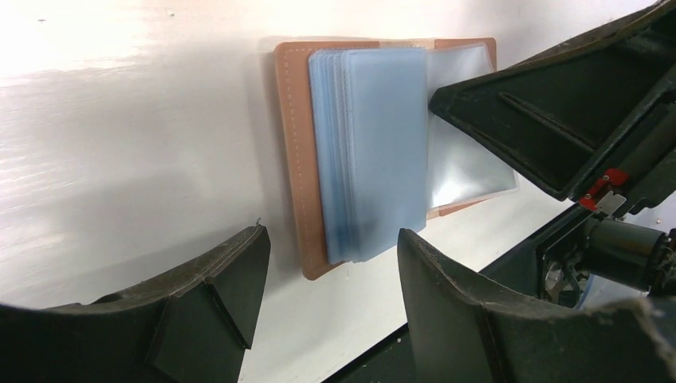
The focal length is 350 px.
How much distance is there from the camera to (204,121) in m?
0.132

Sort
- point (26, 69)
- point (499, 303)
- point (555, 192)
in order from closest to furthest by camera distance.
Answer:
point (499, 303)
point (26, 69)
point (555, 192)

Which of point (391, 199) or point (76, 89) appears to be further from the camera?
point (391, 199)

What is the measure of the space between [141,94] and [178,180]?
3.3 cm

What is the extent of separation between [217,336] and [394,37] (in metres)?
0.157

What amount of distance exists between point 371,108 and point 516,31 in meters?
0.154

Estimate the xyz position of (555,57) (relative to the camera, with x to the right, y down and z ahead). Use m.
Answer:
(0.088, -0.058, 0.142)

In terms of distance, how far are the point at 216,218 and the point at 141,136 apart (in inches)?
1.64

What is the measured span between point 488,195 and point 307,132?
0.444 feet

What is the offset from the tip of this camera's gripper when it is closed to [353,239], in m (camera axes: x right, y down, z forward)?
(0.010, 0.004, 0.015)

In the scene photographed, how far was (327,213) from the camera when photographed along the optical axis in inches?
6.31

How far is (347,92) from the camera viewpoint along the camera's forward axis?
14.1 cm

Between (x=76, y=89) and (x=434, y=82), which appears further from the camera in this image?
(x=434, y=82)

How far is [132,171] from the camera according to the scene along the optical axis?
0.122 m

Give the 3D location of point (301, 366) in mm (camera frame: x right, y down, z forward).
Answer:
(-22, 94, 188)

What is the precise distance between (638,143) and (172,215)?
18.0 cm

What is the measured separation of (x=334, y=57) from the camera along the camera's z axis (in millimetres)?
137

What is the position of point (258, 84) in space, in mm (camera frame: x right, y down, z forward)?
(-34, -45, 141)

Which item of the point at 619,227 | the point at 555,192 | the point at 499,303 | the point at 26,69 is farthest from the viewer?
the point at 619,227

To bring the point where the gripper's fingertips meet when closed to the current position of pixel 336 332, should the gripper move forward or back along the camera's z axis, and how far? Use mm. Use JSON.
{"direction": "forward", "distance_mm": 48}

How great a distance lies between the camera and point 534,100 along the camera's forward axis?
0.152 meters

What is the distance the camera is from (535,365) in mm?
48

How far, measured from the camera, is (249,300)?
0.121 m

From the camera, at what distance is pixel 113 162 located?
0.118 meters

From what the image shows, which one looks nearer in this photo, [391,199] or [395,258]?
[391,199]

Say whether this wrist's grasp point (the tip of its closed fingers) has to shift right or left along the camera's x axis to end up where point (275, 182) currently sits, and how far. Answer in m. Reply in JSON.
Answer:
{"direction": "left", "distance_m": 0.025}

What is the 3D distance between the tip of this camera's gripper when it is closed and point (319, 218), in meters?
0.015
